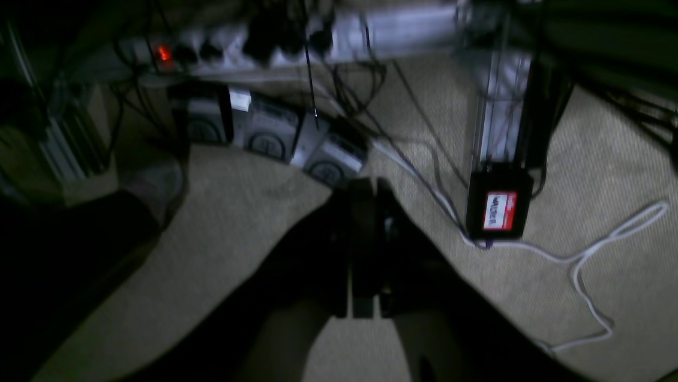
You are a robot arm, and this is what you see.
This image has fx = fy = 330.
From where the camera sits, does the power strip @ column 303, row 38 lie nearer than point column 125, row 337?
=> yes
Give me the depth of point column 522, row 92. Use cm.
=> 51.5 centimetres
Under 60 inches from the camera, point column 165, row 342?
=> yes
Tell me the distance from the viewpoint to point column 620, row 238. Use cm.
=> 69.7 centimetres
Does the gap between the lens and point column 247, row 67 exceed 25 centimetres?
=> yes
